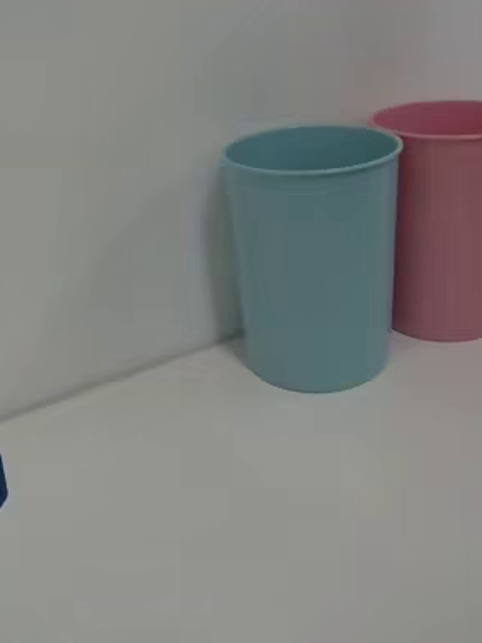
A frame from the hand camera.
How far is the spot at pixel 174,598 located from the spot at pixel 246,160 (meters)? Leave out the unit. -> 0.393
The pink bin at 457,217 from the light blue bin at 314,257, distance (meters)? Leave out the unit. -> 0.158
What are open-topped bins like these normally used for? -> They are normally used for holding trash or other small items.
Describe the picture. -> A light blue bin and a pink bin stand side by side on a white surface against a pale wall, with a bit of a dark blue object at the left edge.
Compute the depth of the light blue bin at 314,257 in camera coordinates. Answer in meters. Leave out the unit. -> 0.561
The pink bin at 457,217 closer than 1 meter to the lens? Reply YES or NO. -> YES
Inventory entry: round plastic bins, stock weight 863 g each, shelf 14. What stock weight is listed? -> The listed stock weight is 863 g each.
